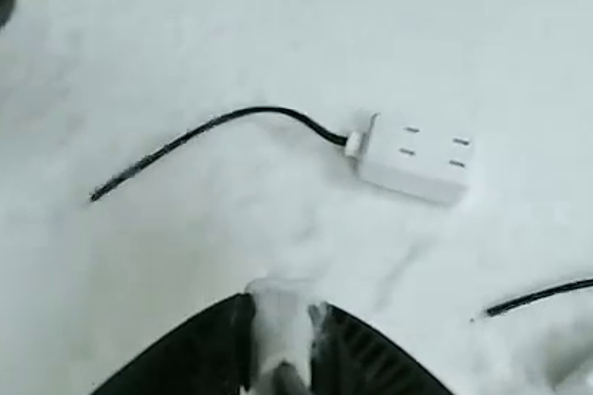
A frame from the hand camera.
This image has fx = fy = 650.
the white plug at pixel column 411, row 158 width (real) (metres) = 0.03
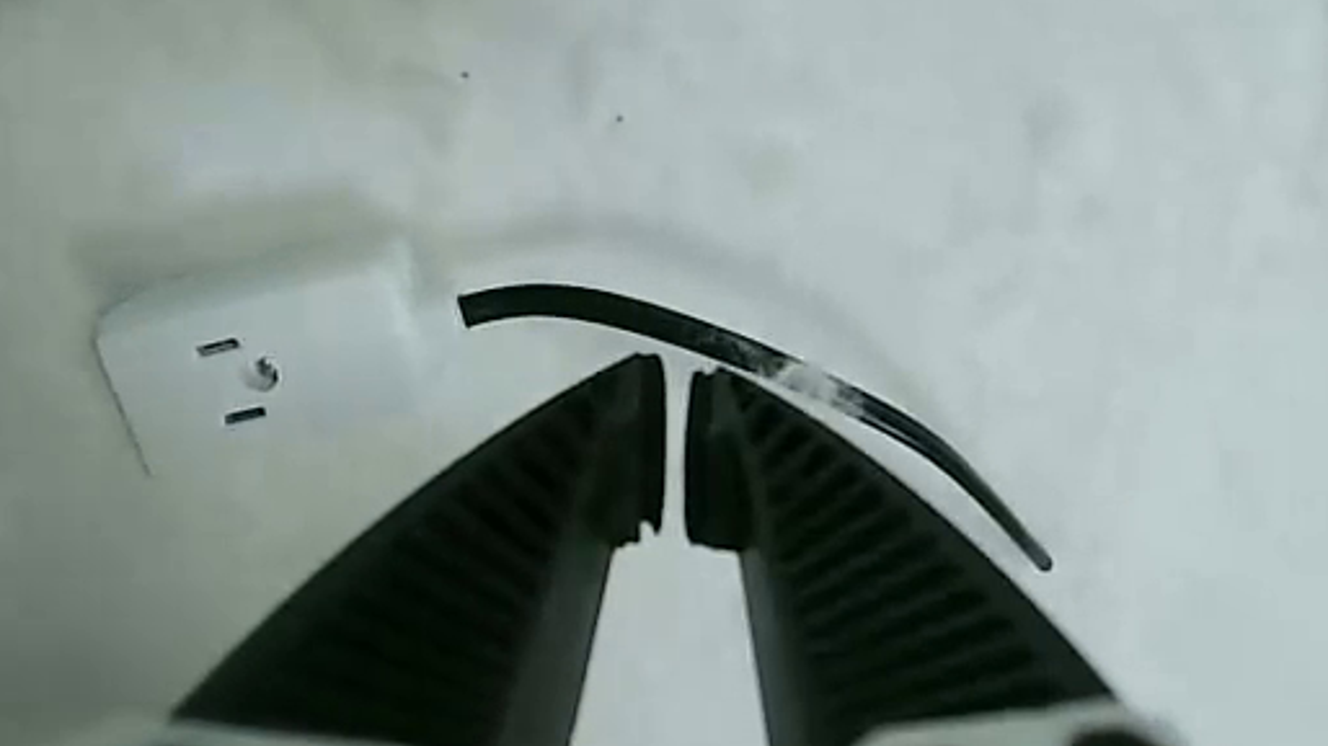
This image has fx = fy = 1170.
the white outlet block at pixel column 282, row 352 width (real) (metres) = 0.03
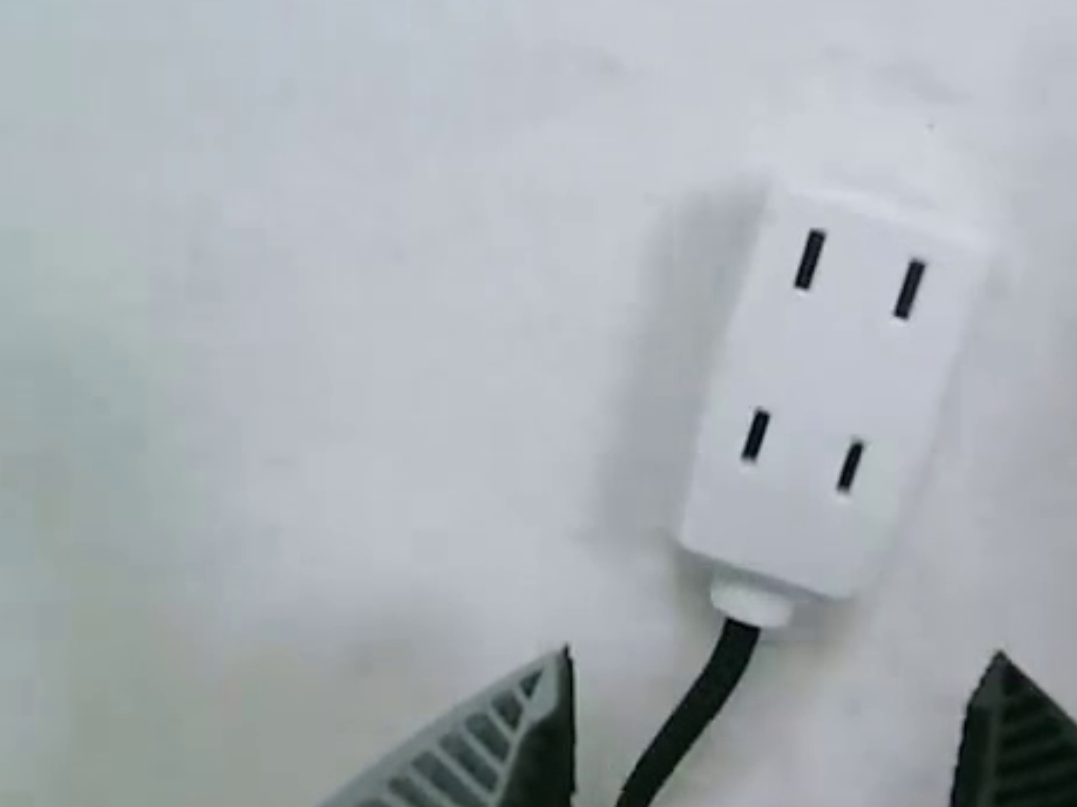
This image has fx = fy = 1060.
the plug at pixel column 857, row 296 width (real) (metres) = 0.03
